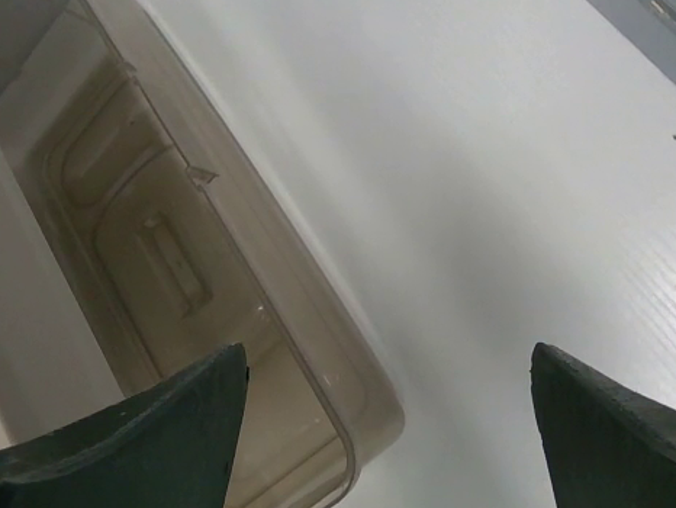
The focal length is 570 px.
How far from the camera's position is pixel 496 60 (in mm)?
338

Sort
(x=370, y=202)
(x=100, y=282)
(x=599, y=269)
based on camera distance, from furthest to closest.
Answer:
(x=100, y=282) → (x=370, y=202) → (x=599, y=269)

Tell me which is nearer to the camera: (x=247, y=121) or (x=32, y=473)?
(x=32, y=473)

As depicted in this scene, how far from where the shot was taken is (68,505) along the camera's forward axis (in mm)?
70

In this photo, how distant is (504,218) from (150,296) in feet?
0.909

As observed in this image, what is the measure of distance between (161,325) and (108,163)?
14.5 centimetres

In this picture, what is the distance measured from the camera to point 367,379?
34.4cm

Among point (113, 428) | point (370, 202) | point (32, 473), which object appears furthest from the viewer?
point (370, 202)

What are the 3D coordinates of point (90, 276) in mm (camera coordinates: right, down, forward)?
(-201, 19, 483)

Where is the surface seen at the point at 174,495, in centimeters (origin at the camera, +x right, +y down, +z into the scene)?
(-2.9, 4.3, 10.2)

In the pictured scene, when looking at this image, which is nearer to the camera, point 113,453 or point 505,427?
point 113,453

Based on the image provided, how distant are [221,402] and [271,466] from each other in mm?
281

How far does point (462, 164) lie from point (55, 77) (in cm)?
35.7

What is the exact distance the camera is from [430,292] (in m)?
0.343

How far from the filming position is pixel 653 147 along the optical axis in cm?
29.0

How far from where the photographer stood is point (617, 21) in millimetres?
316

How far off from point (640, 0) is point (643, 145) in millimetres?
94

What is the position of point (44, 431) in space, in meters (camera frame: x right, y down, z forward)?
(-0.083, 0.051, 0.165)

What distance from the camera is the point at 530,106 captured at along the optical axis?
0.325 metres

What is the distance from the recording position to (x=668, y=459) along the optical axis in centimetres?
7.0

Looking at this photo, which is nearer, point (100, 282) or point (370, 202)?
point (370, 202)

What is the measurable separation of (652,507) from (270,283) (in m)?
0.223

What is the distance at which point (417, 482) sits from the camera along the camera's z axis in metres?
0.334
